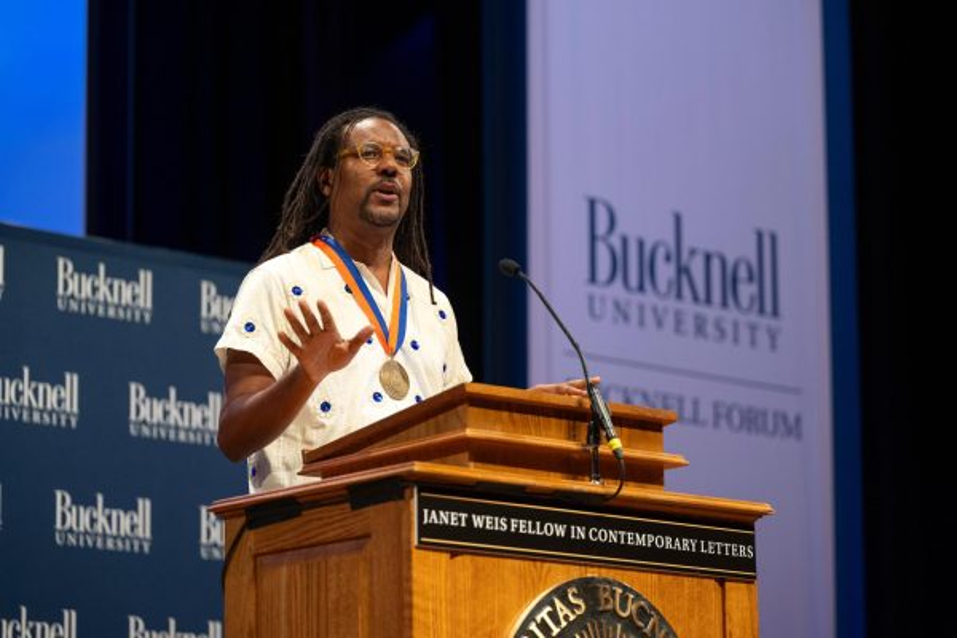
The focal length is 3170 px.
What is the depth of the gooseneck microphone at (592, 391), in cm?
407.1
